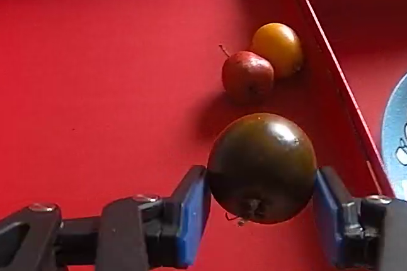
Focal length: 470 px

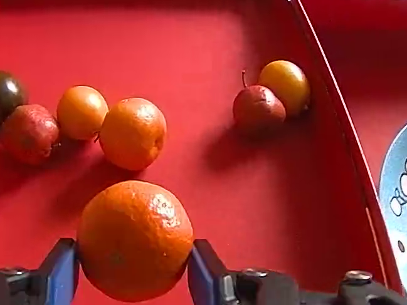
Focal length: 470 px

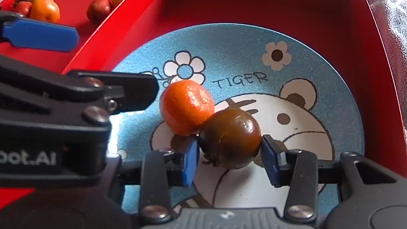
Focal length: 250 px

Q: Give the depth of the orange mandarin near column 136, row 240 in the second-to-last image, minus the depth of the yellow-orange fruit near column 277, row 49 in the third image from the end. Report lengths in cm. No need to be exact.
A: -15
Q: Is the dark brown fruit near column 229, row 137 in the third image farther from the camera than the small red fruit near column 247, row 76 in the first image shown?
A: No.
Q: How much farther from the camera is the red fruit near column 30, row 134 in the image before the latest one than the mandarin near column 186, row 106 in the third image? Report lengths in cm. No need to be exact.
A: 11
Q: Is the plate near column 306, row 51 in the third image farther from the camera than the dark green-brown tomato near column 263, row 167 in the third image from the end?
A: Yes.
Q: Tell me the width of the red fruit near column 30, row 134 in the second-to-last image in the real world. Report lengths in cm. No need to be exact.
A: 3
